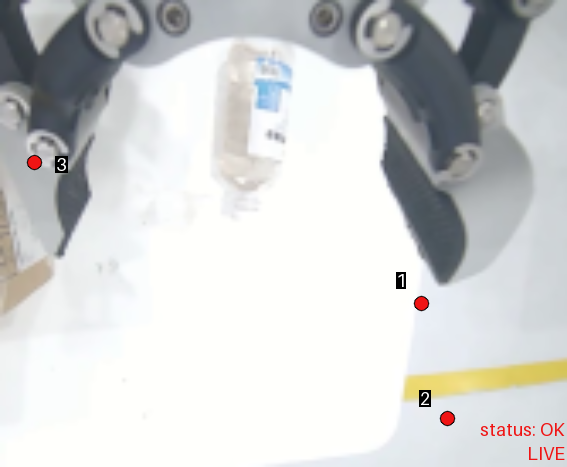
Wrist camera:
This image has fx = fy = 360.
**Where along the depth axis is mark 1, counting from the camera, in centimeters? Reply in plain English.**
It's roughly 126.9 centimeters from the lens.

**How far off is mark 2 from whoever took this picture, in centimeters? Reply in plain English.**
I'd say 137.2 centimeters.

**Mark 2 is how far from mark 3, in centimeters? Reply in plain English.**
The distance is about 163.9 centimeters.

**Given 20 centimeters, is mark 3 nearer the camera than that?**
yes

